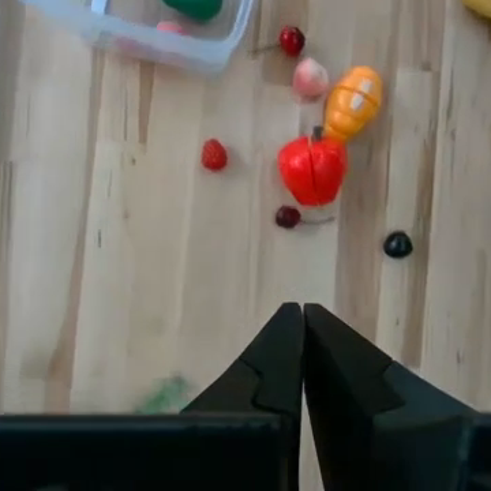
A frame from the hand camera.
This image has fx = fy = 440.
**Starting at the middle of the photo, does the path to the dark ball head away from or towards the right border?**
towards

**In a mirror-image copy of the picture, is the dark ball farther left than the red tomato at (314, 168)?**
yes

